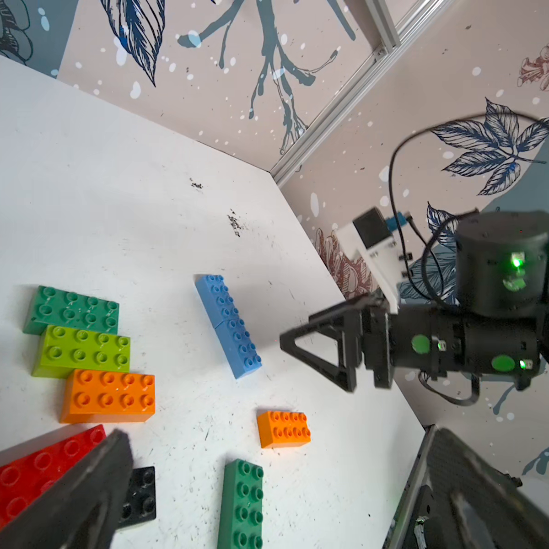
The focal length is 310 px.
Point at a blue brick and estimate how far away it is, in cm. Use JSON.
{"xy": [217, 302], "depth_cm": 38.7}
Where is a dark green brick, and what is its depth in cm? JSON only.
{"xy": [242, 483], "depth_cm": 27.3}
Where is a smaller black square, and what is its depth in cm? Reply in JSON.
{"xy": [138, 509], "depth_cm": 21.1}
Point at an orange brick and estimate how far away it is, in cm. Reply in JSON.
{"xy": [111, 397], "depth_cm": 23.6}
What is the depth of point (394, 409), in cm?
60.9
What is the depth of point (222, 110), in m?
0.675
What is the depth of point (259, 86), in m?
0.677
